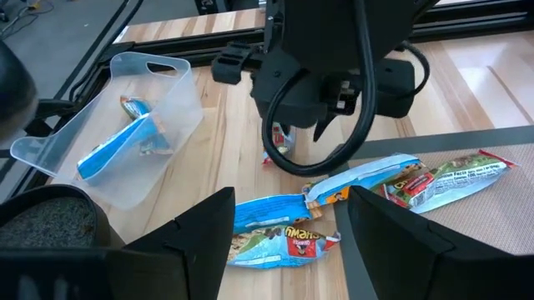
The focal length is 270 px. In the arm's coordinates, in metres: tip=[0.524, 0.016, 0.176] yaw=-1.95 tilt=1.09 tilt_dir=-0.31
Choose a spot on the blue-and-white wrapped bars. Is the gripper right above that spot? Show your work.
Blue-and-white wrapped bars: at (279, 236)
Going straight down, the gripper lands: below the picture
Gap right in the picture ≈ -0.022 m
Gap up in the picture ≈ 0.055 m
Picture right, in the arm's axes = (cos(yaw), sin(yaw)) = (cos(-1.95), sin(-1.95)) = (-0.370, -0.929)
Picture up, in the arm's axes = (-sin(yaw), cos(yaw)) = (0.929, -0.370)
Move = gap right · picture right + gap up · picture up = -0.022 · (-0.370, -0.929) + 0.055 · (0.929, -0.370) = (0.059, 0.000) m
Target = tip + move = (0.524, 0.016) + (0.059, 0.000) = (0.583, 0.016) m
Distance to move = √(0.059² + 0.000²) = 0.059 m
Lined up (within 0.02 m)? 0.059 ≥ 0.02, so no
